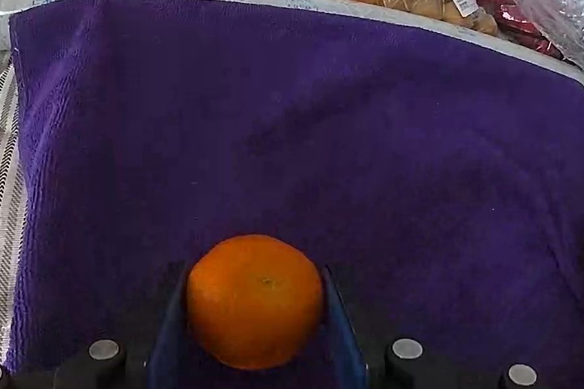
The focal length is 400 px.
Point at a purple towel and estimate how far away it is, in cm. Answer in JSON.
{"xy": [452, 169], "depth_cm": 18.0}
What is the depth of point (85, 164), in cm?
12.0
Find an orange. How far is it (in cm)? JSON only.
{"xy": [254, 300], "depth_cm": 10.1}
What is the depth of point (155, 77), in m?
0.15
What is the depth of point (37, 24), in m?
0.14
